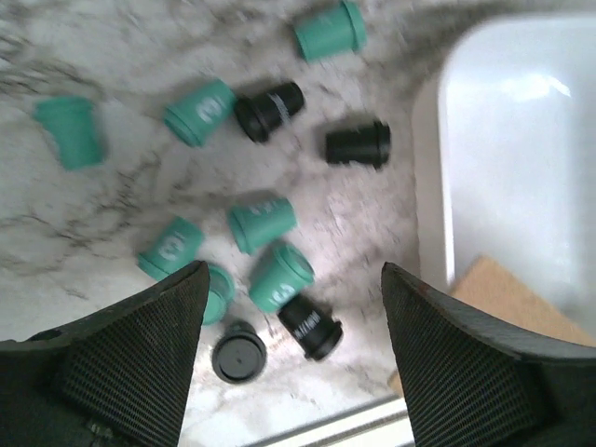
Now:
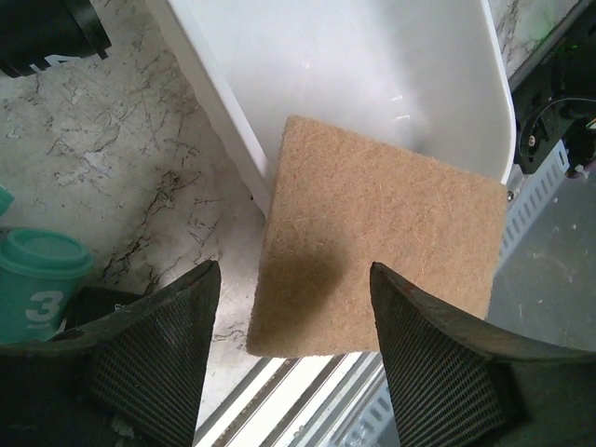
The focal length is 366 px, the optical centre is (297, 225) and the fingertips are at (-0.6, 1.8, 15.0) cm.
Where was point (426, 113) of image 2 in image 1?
[587, 285]
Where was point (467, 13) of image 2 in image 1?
out of view
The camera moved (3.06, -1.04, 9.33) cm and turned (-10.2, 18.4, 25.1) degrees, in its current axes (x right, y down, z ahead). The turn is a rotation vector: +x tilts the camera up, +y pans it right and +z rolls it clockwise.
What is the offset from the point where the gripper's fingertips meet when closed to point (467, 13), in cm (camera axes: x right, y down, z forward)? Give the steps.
In image 1: out of view, so can't triangulate
Estimated depth ≈ 20.2 cm
Right of the camera ≈ 9.5 cm
Down from the camera ≈ -11.8 cm
From the fingertips = (right, down, depth) - fingertips = (9.5, -11.8, 20.2) - (-0.6, 1.8, 15.0) = (10.1, -13.6, 5.2) cm
Between the fingers? no
